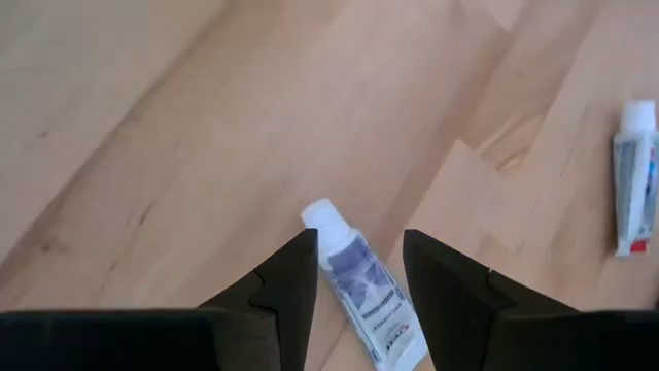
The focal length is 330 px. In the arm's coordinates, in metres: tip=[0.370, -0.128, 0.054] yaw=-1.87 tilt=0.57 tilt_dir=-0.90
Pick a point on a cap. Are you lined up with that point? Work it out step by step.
Cap: pixel (639, 120)
Going straight down, the gripper lands at: (323, 241)
Offset right in the image: about 0.217 m
Offset up in the image: about 0.075 m
Image right, in the arm's axes = (cos(yaw), sin(yaw)) = (cos(-1.87), sin(-1.87)) = (-0.295, -0.956)
Image up, in the arm's axes = (-sin(yaw), cos(yaw)) = (0.956, -0.295)
Move = offset right * image right + offset up * image up = 0.217 * (-0.295, -0.956) + 0.075 * (0.956, -0.295) = (0.008, -0.230) m
Target = tip + move = (0.370, -0.128) + (0.008, -0.230) = (0.378, -0.358) m
Length of the move = sqrt(0.008^2 + (-0.230)^2) = 0.230 m
Lined up (within 0.02 m)? 0.230 >= 0.02, so no
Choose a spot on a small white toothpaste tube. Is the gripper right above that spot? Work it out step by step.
Small white toothpaste tube: pixel (376, 303)
Going straight down, the gripper lands at: (323, 241)
Offset right in the image: about 0.031 m
Offset up in the image: about -0.031 m
Image right, in the arm's axes = (cos(yaw), sin(yaw)) = (cos(-1.87), sin(-1.87)) = (-0.295, -0.956)
Image up, in the arm's axes = (-sin(yaw), cos(yaw)) = (0.956, -0.295)
Move = offset right * image right + offset up * image up = 0.031 * (-0.295, -0.956) + (-0.031) * (0.956, -0.295) = (-0.039, -0.020) m
Target = tip + move = (0.370, -0.128) + (-0.039, -0.020) = (0.331, -0.148) m
Length of the move = sqrt((-0.039)^2 + (-0.020)^2) = 0.044 m
Lined up (within 0.02 m)? 0.044 >= 0.02, so no
